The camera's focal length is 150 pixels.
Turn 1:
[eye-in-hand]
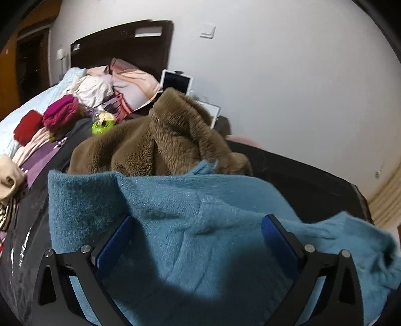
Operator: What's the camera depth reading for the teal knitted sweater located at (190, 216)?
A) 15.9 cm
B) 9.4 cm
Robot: B)
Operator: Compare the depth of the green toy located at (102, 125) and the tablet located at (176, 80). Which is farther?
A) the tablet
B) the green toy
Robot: A)
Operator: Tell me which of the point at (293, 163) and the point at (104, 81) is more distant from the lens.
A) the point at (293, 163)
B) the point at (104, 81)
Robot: B)
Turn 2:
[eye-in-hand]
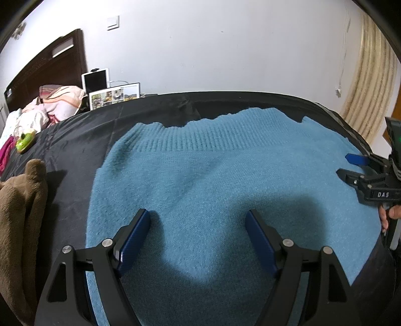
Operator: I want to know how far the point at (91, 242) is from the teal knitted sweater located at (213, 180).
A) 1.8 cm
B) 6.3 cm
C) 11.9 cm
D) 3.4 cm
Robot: C)
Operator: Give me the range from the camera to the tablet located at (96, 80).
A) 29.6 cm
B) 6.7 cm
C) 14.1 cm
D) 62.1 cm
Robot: D)
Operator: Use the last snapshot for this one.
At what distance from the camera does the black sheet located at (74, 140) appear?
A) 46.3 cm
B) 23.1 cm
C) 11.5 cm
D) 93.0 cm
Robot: B)
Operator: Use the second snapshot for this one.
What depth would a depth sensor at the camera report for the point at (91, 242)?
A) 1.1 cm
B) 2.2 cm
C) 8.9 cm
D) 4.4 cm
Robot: C)
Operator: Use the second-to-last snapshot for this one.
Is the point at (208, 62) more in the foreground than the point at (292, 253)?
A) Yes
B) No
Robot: B)
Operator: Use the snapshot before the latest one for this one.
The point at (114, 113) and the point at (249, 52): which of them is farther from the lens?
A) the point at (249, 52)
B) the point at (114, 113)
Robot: B)
